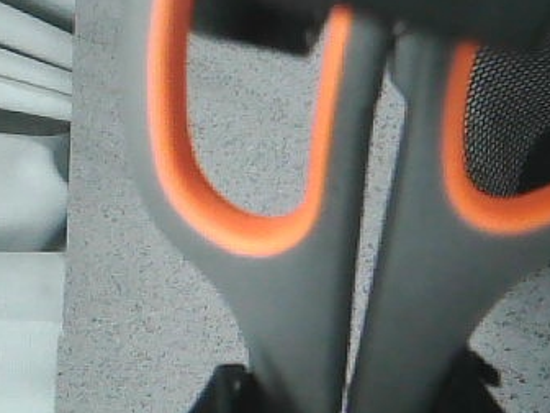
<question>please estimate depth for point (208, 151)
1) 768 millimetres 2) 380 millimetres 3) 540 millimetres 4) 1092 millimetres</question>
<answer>3) 540 millimetres</answer>
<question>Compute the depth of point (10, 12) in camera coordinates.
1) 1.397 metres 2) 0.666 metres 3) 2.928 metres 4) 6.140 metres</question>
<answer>2) 0.666 metres</answer>
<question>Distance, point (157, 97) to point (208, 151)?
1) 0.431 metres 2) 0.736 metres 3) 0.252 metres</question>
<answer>1) 0.431 metres</answer>
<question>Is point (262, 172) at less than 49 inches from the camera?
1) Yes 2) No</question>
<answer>1) Yes</answer>
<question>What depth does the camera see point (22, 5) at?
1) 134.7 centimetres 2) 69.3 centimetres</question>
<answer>2) 69.3 centimetres</answer>
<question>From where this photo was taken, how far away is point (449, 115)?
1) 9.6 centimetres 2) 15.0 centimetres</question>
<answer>1) 9.6 centimetres</answer>
